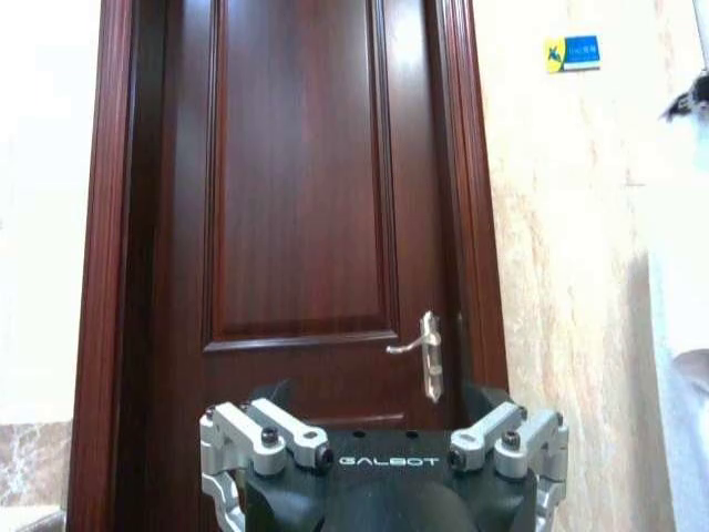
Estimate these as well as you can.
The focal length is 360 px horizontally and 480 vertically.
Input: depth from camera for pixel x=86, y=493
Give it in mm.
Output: 635 mm
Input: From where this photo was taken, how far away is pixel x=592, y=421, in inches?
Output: 26.4 in
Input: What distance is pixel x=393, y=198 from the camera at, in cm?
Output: 84.4 cm
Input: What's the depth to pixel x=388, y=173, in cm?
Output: 85.3 cm
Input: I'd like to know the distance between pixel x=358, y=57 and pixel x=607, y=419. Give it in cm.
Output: 80.7 cm
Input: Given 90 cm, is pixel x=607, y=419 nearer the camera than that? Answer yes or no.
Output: yes
